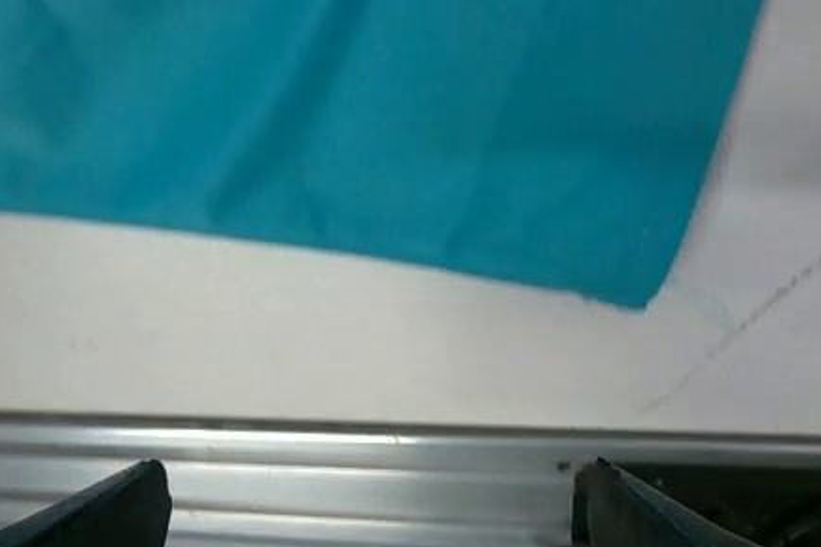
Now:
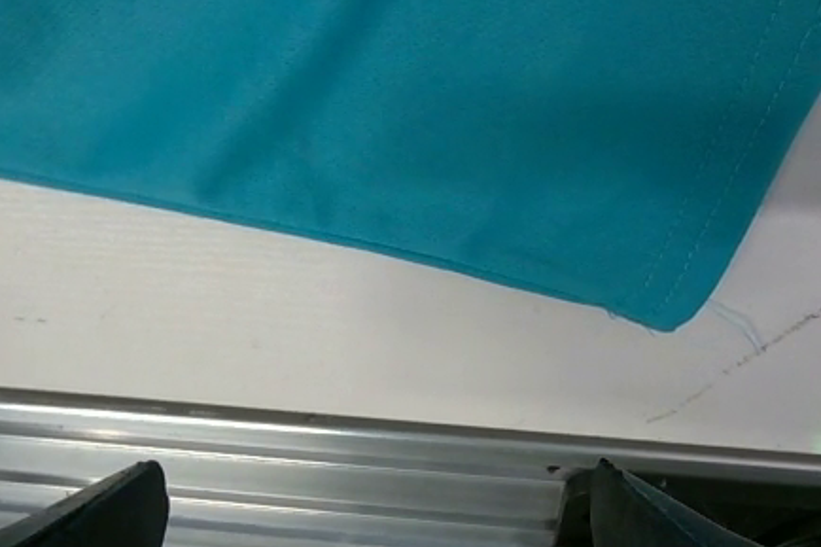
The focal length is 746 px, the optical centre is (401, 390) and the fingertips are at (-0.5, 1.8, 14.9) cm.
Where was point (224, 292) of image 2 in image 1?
[243, 308]
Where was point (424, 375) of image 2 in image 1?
[429, 376]
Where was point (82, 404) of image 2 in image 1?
[132, 424]
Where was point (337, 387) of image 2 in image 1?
[352, 393]
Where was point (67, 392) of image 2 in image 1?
[119, 414]
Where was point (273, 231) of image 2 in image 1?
[277, 246]
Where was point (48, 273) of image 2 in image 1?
[96, 302]
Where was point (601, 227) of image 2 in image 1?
[562, 215]
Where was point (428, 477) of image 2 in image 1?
[444, 481]
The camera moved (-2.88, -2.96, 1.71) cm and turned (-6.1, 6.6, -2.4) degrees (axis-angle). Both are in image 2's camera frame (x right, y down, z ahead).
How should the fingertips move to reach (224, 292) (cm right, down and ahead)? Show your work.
Same point in image 1: (243, 308)
Lens distortion: small
Without the rotation = (243, 308) rotated by (6.1, -6.6, 2.4) degrees = (152, 213)
Disparity in y = 213 - 292 = -79 px
Pixels from centre = 213 - 390 = -177 px
Depth = (focal length * move down - pixels from centre * move ahead) / disparity = (746 * (-2.96) - (-177) * 1.71) / (-79) = (-2208.16 - (-302.67)) / (-79) = -1905.49 / (-79) = 24.1 cm
Right of the camera = (x - centre x) * depth / focal length = (224 - 401) * 24.1 / 746 = -5.7 cm
Down from the camera = (y - centre y) * depth / focal length = (292 - 390) * 24.1 / 746 = -3.2 cm
Offset = (right, down, depth) - fingertips = (-5.7, -3.2, 24.1) - (-0.5, 1.8, 14.9) = (-5.2, -5.0, 9.2) cm
Would the fingertips close on that exact spot? no
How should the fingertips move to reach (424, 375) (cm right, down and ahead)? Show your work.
Same point in image 1: (429, 376)
Lens distortion: small
Without the rotation = (429, 376) rotated by (6.1, -6.6, 2.4) degrees = (345, 295)
Disparity in y = 295 - 375 = -80 px
Pixels from centre = 295 - 390 = -95 px
Depth = (focal length * move down - pixels from centre * move ahead) / disparity = (746 * (-2.96) - (-95) * 1.71) / (-80) = (-2208.16 - (-162.45)) / (-80) = -2045.71 / (-80) = 25.6 cm
Right of the camera = (x - centre x) * depth / focal length = (424 - 401) * 25.6 / 746 = 0.8 cm
Down from the camera = (y - centre y) * depth / focal length = (375 - 390) * 25.6 / 746 = -0.5 cm
Offset = (right, down, depth) - fingertips = (0.8, -0.5, 25.6) - (-0.5, 1.8, 14.9) = (1.3, -2.3, 10.7) cm
Would the fingertips close on that exact spot? no
